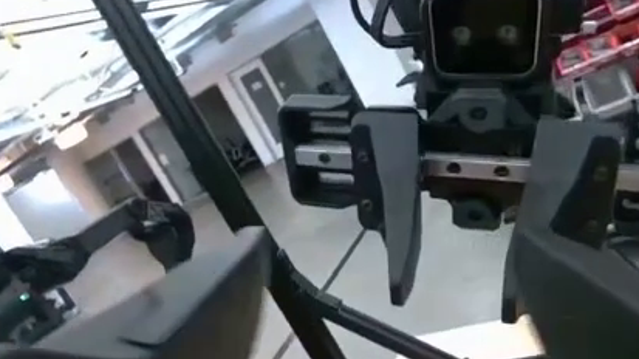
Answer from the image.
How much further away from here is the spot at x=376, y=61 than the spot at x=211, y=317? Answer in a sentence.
The depth offset of the spot at x=376, y=61 relative to the spot at x=211, y=317 is 538 centimeters.
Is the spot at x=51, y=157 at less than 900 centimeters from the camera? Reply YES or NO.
YES.
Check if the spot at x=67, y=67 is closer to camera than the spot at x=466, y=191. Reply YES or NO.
NO.
